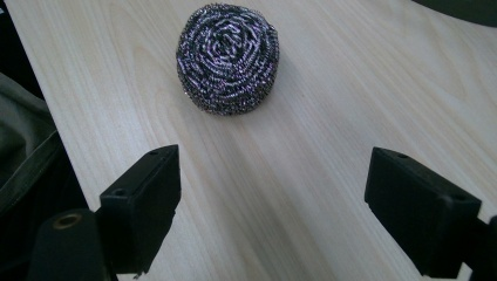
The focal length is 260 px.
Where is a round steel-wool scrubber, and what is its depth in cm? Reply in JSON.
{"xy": [229, 56], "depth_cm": 13.2}
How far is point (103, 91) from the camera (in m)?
0.170
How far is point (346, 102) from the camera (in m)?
0.165
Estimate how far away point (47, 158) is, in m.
0.261
